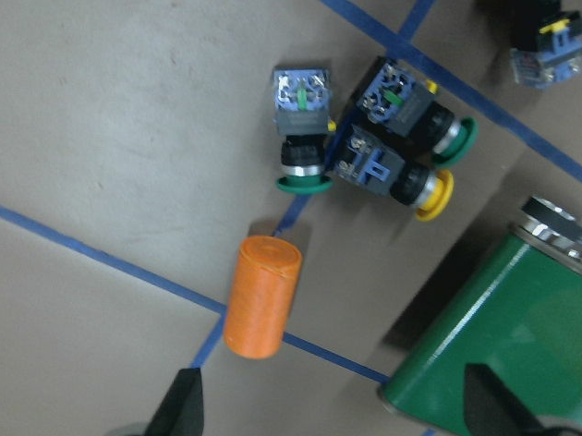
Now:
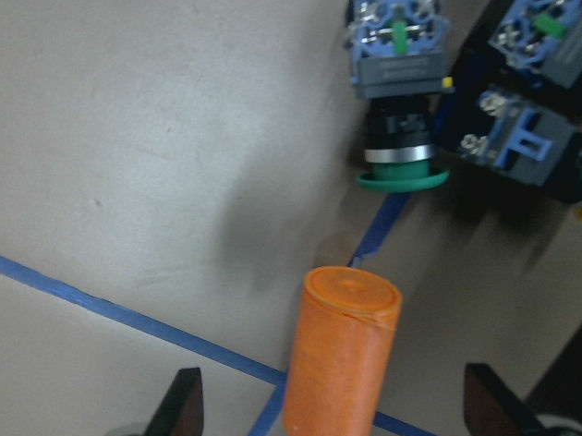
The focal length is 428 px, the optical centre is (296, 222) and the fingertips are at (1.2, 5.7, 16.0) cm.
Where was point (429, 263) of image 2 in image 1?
[325, 236]
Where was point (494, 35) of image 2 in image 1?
[360, 101]
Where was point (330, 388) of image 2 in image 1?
[252, 313]
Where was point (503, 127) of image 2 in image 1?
[362, 158]
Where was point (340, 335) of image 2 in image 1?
[259, 280]
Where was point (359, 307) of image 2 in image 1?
[272, 263]
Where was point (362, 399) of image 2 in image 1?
[273, 321]
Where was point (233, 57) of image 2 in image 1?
[197, 94]
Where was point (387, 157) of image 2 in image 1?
[294, 171]
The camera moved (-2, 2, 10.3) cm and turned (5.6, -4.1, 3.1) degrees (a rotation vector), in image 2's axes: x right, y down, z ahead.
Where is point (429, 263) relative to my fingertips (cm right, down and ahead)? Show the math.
In image 1: (325, 236)
Lens distortion: small
Corrected for the turn = (325, 236) rotated by (-5.6, 4.1, -3.1) degrees = (358, 276)
Parallax in x = 358 - 429 = -71 px
Pixels from centre = 358 - 296 = 62 px
Depth = (focal length × move right - pixels from centre × move ahead) / parallax = (428 × (-2) - 62 × 10.3) / (-71) = (-856 - 638.6) / (-71) = -1494.6 / (-71) = 21.1 cm
Right of the camera = (x - centre x) × depth / focal length = (429 - 296) × 21.1 / 428 = 6.6 cm
Down from the camera = (y - centre y) × depth / focal length = (263 - 222) × 21.1 / 428 = 2.0 cm
From the fingertips = (right, down, depth) - fingertips = (6.6, 2.0, 21.1) - (1.2, 5.7, 16.0) = (5.4, -3.7, 5.1) cm
Between the fingers? no
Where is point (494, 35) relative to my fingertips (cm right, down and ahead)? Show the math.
In image 1: (360, 101)
Lens distortion: small
Corrected for the turn = (360, 101) rotated by (-5.6, 4.1, -3.1) degrees = (384, 140)
Parallax in x = 384 - 494 = -110 px
Pixels from centre = 384 - 296 = 88 px
Depth = (focal length × move right - pixels from centre × move ahead) / parallax = (428 × (-2) - 88 × 10.3) / (-110) = (-856 - 906.4) / (-110) = -1762.4 / (-110) = 16.0 cm
Right of the camera = (x - centre x) × depth / focal length = (494 - 296) × 16.0 / 428 = 7.4 cm
Down from the camera = (y - centre y) × depth / focal length = (35 - 222) × 16.0 / 428 = -7.0 cm
From the fingertips = (right, down, depth) - fingertips = (7.4, -7.0, 16.0) - (1.2, 5.7, 16.0) = (6.2, -12.7, 0.0) cm
Between the fingers? no
